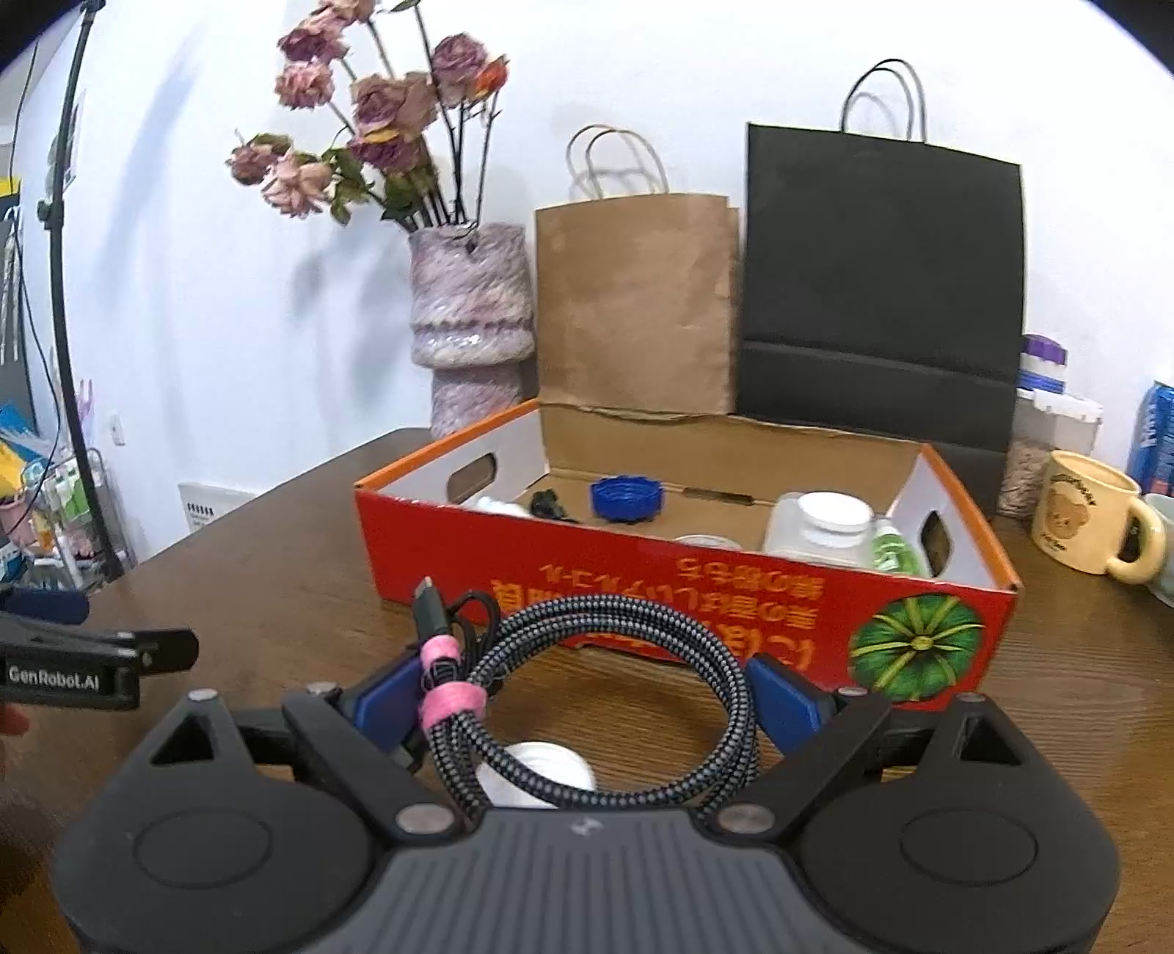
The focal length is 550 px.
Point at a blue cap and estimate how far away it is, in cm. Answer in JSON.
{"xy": [626, 500], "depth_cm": 39.0}
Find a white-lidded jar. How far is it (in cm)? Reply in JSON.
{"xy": [822, 525], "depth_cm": 26.8}
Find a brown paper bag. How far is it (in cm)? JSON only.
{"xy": [635, 301], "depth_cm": 49.4}
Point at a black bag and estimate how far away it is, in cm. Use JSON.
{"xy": [881, 294], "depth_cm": 37.3}
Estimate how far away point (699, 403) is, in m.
0.503
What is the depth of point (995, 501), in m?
0.393
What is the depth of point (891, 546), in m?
0.291
